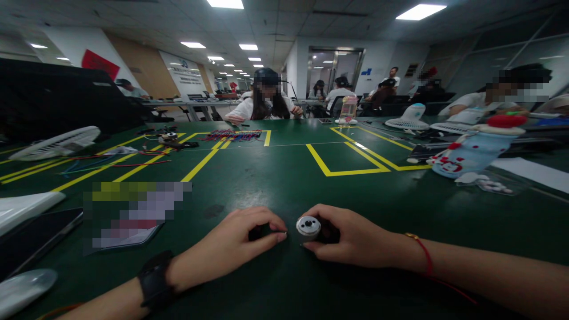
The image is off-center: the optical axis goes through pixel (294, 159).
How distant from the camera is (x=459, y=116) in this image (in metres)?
0.701

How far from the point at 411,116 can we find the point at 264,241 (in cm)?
104.9

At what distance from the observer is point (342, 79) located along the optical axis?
231.1cm

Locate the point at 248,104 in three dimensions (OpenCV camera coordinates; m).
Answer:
(-0.375, -0.597, 1.126)

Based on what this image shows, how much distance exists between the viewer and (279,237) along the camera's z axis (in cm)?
19.7

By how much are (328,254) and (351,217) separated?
63 millimetres

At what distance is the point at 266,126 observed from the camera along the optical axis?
1.159 meters

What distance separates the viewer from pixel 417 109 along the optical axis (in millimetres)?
772

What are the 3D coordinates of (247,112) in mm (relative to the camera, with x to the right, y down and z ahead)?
(-387, -508, 1138)

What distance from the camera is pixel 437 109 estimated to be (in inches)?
65.37

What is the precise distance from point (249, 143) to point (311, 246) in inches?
21.16

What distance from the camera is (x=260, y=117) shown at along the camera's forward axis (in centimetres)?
112.7

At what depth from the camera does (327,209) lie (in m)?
0.194

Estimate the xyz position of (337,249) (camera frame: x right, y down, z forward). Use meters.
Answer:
(0.052, 0.145, 0.166)

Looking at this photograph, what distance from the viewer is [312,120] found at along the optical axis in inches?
40.12
